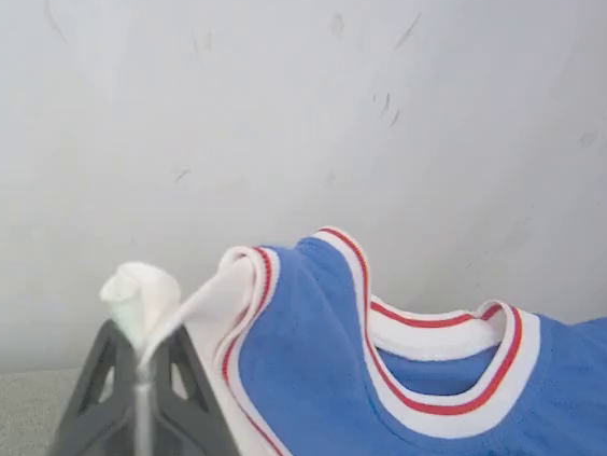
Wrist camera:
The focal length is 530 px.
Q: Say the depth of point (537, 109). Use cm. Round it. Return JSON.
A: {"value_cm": 54}
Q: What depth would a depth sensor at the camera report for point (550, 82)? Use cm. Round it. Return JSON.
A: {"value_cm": 53}
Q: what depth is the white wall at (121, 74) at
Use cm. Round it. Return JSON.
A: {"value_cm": 35}
